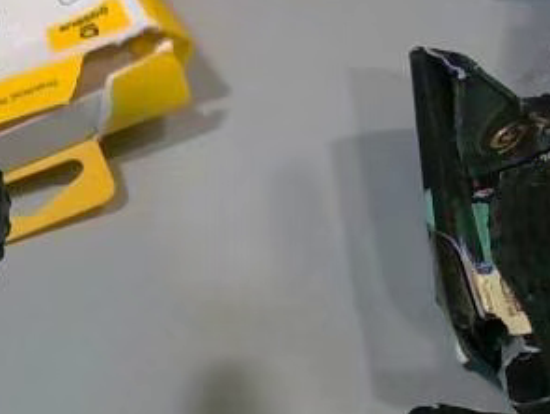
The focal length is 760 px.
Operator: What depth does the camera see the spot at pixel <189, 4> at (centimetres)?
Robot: 26.9 centimetres
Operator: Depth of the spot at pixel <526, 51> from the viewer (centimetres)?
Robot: 25.7 centimetres
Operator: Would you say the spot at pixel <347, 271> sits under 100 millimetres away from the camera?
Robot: No
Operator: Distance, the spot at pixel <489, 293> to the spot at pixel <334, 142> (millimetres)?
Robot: 69 millimetres
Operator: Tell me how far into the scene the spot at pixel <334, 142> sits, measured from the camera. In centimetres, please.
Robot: 22.0 centimetres
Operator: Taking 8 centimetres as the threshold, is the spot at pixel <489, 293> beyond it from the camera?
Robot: Yes
